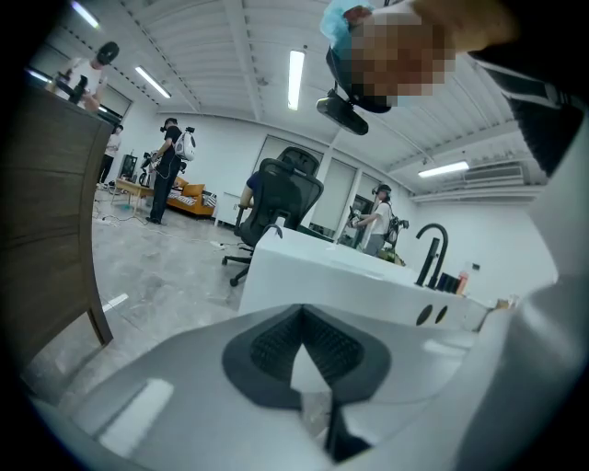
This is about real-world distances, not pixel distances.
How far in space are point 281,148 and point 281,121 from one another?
66.4cm

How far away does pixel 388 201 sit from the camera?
1.69m

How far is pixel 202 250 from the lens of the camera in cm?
136.4

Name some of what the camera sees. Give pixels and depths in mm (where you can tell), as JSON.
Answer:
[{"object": "black curved tap", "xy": [432, 253]}, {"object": "black office chair", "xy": [281, 198], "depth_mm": 992}]

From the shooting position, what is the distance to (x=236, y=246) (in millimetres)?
1919

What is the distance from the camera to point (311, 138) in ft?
9.59

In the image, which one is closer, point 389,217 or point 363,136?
point 389,217

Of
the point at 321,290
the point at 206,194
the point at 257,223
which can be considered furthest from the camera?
the point at 206,194

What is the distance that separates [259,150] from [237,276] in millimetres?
3185

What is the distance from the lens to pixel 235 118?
2.67m

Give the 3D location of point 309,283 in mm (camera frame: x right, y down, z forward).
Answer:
(30, 108, 299)

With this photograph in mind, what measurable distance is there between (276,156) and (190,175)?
2300 millimetres

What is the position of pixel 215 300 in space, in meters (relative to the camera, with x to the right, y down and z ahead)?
(-0.521, 0.419, 0.772)

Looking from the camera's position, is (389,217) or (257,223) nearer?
(257,223)

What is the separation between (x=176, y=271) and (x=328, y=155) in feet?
12.31

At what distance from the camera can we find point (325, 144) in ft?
10.43

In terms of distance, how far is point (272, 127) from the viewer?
117.73 inches

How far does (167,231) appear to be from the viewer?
4.693ft
